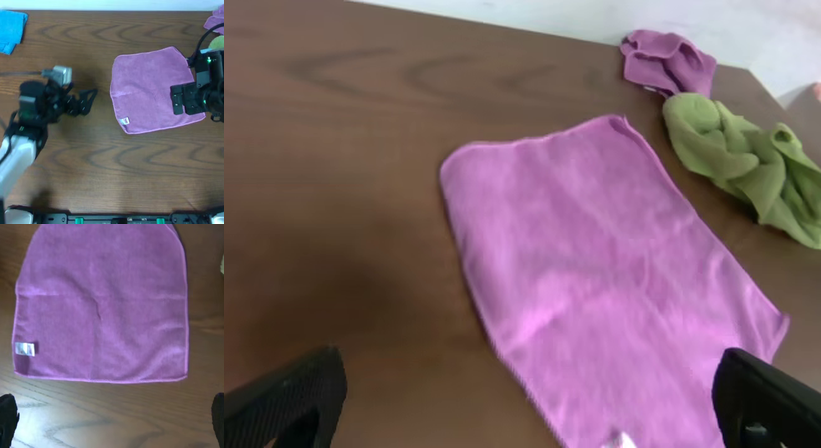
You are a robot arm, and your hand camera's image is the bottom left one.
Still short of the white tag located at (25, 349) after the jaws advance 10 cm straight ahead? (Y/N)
Y.
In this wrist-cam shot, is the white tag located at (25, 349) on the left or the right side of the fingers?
Left.
